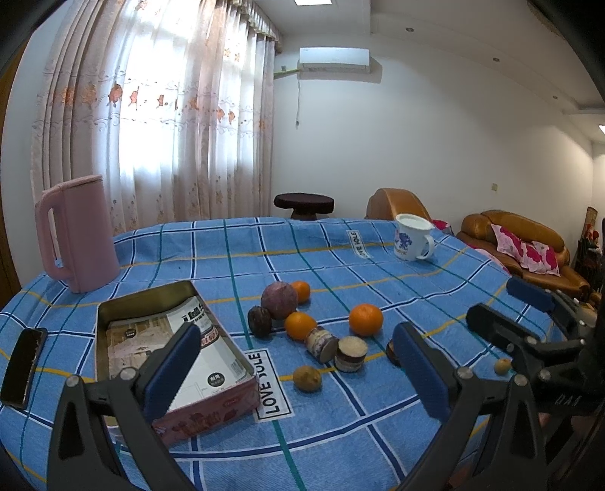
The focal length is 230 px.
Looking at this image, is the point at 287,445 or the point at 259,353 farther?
the point at 259,353

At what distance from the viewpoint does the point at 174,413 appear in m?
0.126

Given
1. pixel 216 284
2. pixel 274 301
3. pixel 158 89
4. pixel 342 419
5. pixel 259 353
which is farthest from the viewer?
pixel 158 89

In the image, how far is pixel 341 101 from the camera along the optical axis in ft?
7.065

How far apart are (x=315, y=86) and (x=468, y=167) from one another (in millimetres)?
2048

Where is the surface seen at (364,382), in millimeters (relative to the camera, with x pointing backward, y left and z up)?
(-215, -74, -133)

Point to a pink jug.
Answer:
(78, 234)

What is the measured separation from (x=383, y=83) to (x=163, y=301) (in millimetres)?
2890

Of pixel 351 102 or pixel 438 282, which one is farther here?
pixel 351 102

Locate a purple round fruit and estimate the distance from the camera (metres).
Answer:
(279, 300), 0.283 metres

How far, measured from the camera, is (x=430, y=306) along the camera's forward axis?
1.117ft

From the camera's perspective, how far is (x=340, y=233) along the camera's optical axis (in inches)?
22.30

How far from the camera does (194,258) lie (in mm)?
461

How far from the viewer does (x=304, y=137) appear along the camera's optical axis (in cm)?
241.9

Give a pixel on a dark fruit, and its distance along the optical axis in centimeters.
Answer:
(260, 321), 26.9 centimeters

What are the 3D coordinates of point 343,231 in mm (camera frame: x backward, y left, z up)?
(-571, -121, 67)

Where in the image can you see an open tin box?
(196, 367)

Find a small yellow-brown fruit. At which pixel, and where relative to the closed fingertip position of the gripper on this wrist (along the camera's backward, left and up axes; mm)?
(307, 378), offset (-72, -12, -82)

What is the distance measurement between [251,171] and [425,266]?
2.023 m

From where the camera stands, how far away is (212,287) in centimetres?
37.6

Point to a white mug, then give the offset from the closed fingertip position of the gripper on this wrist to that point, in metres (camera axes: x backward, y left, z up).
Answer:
(411, 242), offset (-0.379, -0.280, 0.074)

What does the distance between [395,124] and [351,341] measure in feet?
8.764

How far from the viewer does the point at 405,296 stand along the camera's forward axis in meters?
0.373
